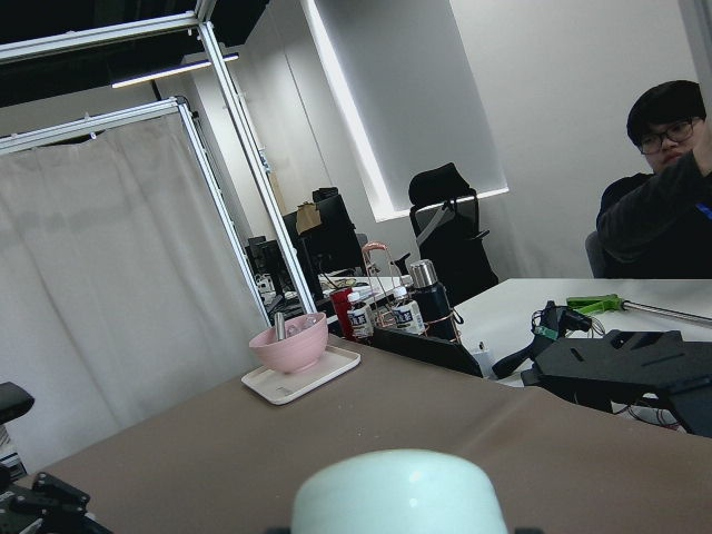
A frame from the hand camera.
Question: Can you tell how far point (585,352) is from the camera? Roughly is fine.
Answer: 763 mm

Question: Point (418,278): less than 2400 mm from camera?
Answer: Yes

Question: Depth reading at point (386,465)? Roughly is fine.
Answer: 132 mm

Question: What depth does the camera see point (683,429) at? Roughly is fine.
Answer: 634 mm

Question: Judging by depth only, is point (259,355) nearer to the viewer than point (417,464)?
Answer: No

